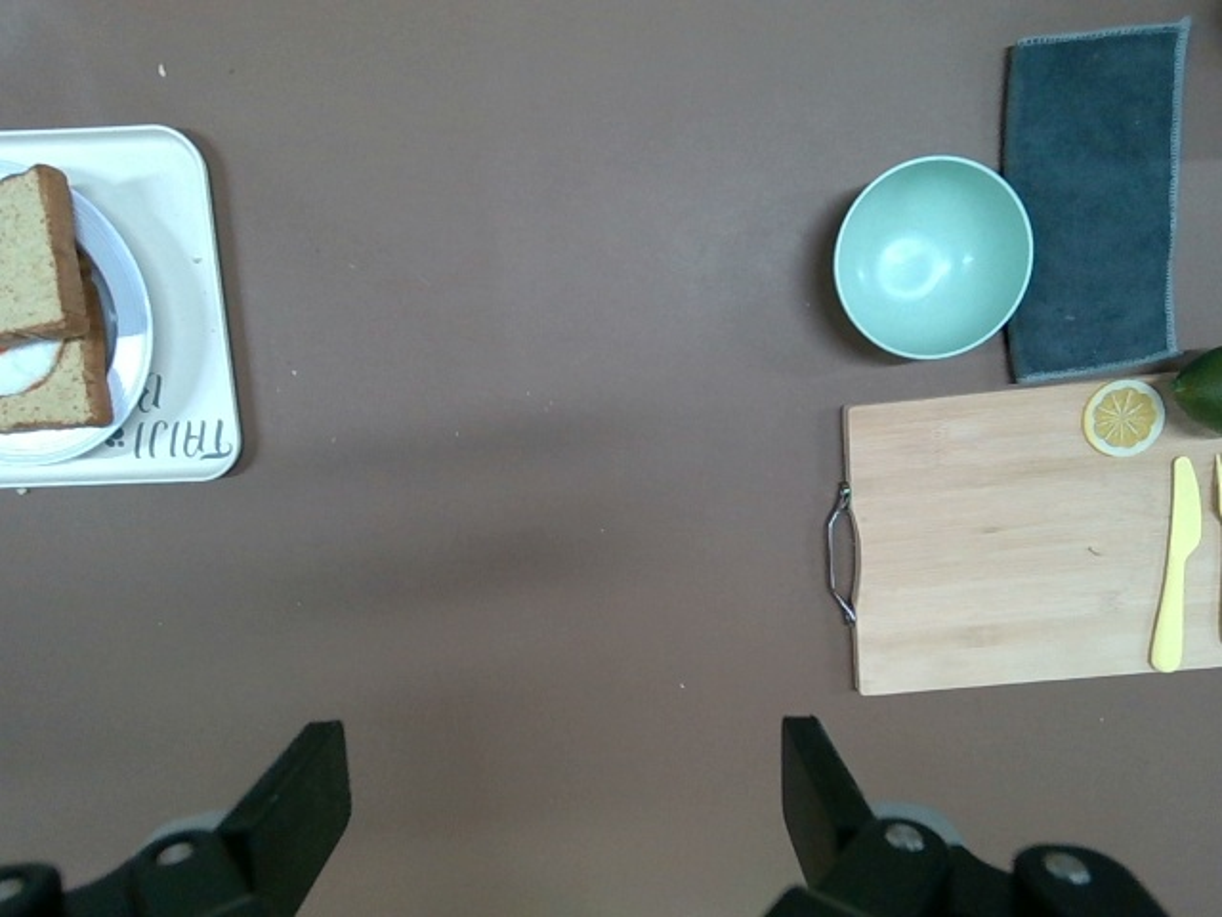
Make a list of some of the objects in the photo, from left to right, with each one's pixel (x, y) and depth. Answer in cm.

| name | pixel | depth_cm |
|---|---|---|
| bread slice | [41, 291] | 51.0 |
| bread slice | [75, 394] | 54.0 |
| white plate | [123, 291] | 56.2 |
| white tray | [151, 182] | 54.9 |
| mint green bowl | [934, 256] | 53.1 |
| wooden cutting board | [997, 545] | 56.8 |
| dark teal cloth | [1091, 148] | 52.4 |
| lemon half | [1123, 417] | 54.6 |
| yellow knife | [1184, 524] | 56.1 |

